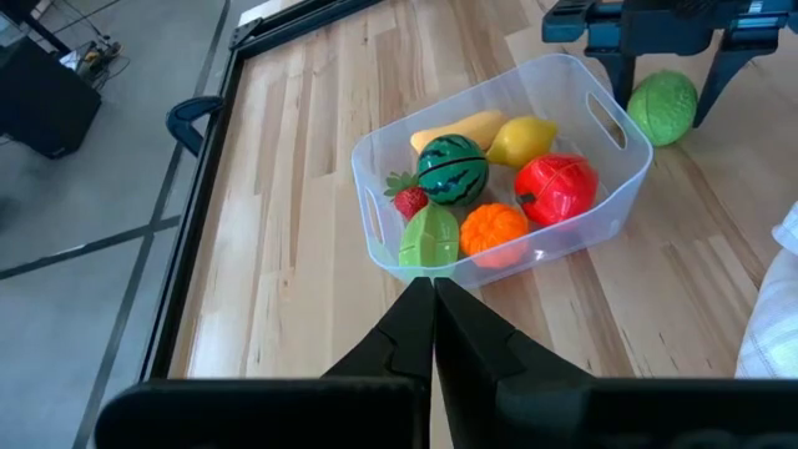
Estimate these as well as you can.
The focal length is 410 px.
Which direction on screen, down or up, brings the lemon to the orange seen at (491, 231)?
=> down
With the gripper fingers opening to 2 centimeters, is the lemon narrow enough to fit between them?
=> no
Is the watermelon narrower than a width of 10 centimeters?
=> yes
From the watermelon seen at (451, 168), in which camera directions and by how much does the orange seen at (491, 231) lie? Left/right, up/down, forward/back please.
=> right by 2.7 centimeters, then down by 5.1 centimeters, then back by 2.6 centimeters
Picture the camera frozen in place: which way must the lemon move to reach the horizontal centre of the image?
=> left
